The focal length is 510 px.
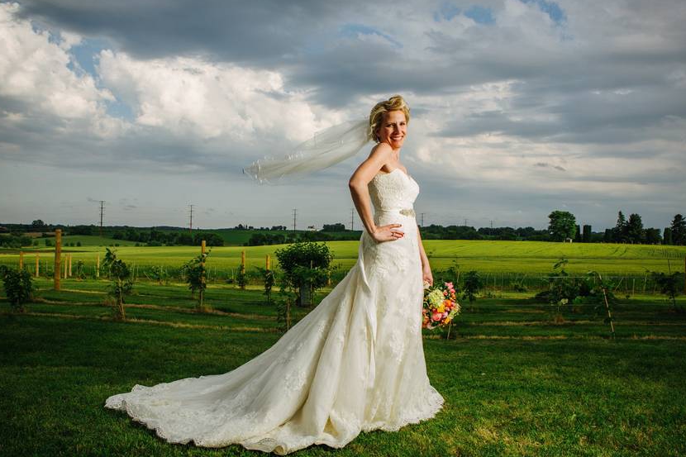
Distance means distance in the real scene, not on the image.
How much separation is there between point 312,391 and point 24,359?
5872mm

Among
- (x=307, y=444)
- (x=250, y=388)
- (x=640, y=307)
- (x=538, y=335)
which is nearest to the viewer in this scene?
(x=307, y=444)

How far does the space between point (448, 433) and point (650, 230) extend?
72003 mm

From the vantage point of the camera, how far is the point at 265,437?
15.5ft

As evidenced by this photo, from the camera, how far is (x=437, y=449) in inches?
185

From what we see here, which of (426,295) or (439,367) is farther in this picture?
(439,367)

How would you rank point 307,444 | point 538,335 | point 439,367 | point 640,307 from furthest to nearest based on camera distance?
point 640,307 → point 538,335 → point 439,367 → point 307,444

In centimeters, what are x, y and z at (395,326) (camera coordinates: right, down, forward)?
(55, 102, 532)

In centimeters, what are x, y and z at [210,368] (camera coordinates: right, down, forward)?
(-206, 219, 802)

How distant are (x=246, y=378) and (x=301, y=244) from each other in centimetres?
1305

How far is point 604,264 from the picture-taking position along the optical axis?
35.7m

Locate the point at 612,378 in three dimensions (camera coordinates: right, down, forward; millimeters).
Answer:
(4013, 2225, 7571)

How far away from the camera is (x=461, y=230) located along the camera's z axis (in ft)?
200

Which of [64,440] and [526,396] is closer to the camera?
[64,440]

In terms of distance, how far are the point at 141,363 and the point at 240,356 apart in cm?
162

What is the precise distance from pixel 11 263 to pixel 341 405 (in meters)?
38.9

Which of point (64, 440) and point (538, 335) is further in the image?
point (538, 335)

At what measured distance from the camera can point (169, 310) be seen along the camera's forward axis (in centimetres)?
1661

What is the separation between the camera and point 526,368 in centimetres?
837

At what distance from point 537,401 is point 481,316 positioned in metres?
10.6

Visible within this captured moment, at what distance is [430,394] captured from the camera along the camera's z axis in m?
6.14

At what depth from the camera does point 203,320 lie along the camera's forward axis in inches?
567

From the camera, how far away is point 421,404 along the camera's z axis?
5643 millimetres
